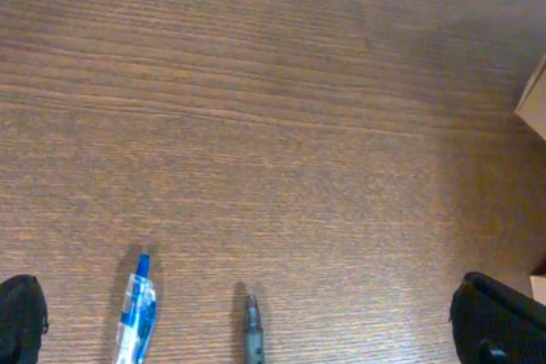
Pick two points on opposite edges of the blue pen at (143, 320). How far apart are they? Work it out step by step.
Physical size ≈ 1.7 cm
Edge pixels: (121, 315), (155, 323)
Size in the image = √((155 − 121)² + (323 − 315)²) = 35 px
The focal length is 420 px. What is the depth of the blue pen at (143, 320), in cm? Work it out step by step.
Depth = focal length × physical size ÷ size in the image = 420 × 1.7 ÷ 35 = 20.4 cm
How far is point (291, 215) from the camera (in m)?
0.23
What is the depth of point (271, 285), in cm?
22.7
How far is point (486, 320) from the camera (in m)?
0.08
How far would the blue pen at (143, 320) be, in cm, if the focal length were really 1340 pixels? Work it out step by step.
Depth = focal length × physical size ÷ size in the image = 1340 × 1.7 ÷ 35 = 65.1 cm
